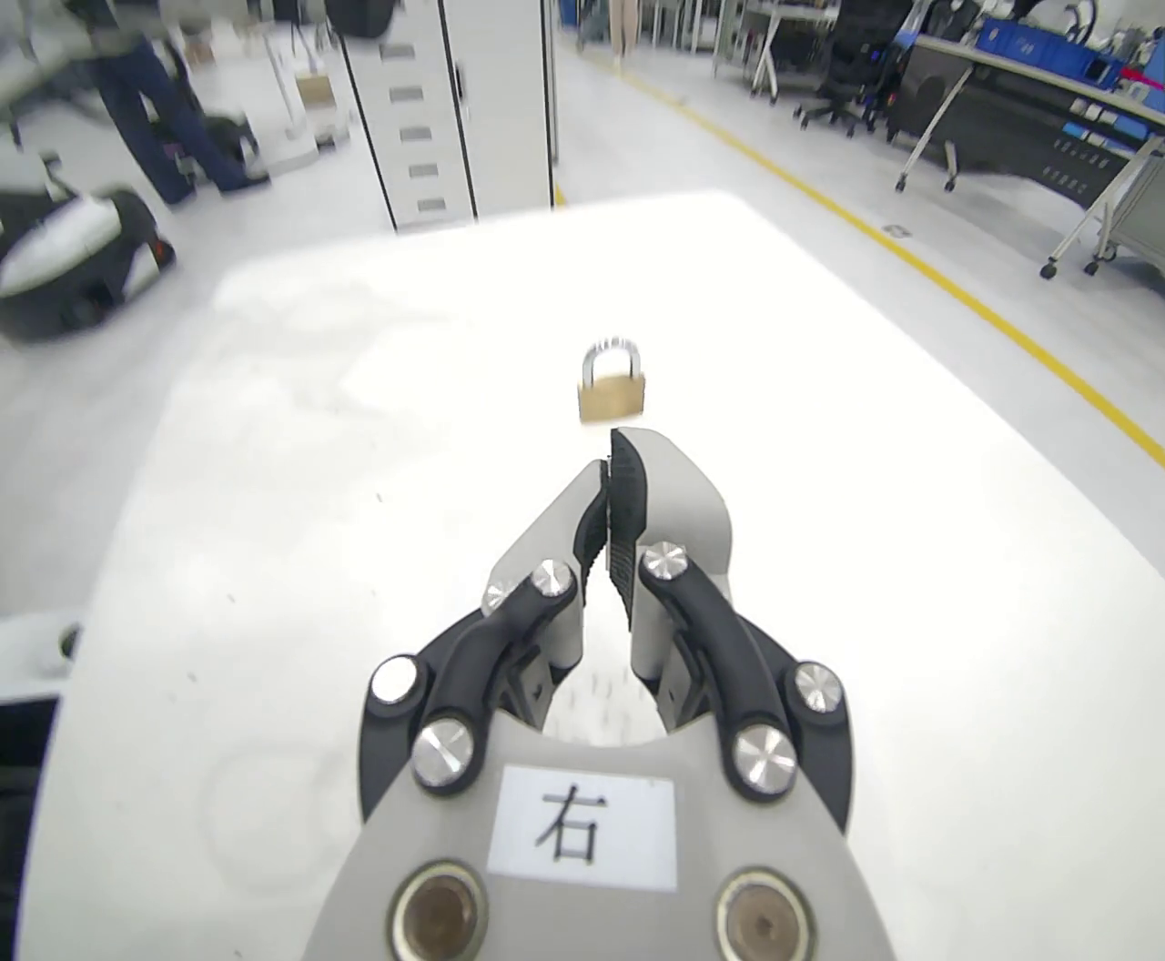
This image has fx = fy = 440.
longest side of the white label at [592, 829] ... 0.9 in
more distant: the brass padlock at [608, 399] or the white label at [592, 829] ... the brass padlock
